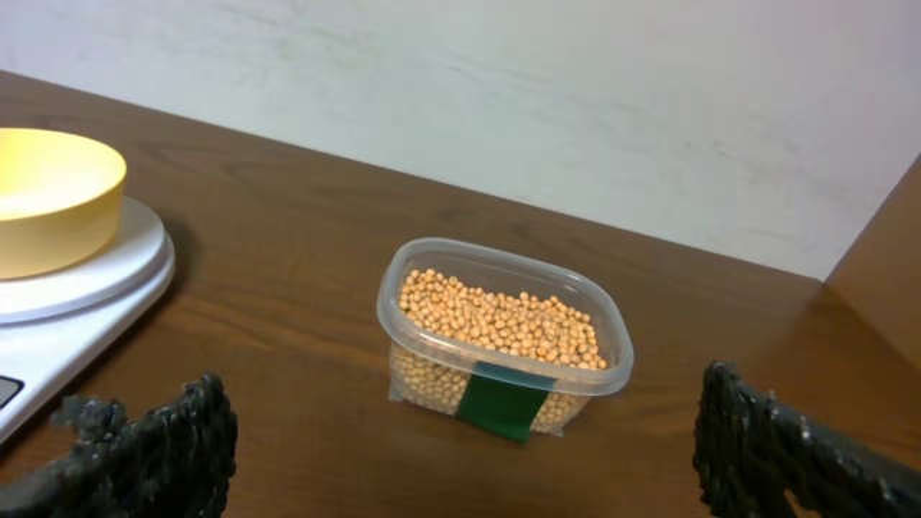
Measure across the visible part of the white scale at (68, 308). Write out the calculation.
True size ~ 5.5 cm
Edge pixels: (31, 278), (100, 353)
Apparent size = sqrt((100 - 31)**2 + (353 - 278)**2) = 102 px
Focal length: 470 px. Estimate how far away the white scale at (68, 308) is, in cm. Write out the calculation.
Distance = focal length * true size / apparent size = 470 * 5.5 / 102 = 25.3 cm
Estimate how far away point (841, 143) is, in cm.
57.4
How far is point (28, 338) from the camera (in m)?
0.250
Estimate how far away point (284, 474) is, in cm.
24.4
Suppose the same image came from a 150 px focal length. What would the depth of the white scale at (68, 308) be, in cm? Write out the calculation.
Distance = focal length * true size / apparent size = 150 * 5.5 / 102 = 8.1 cm
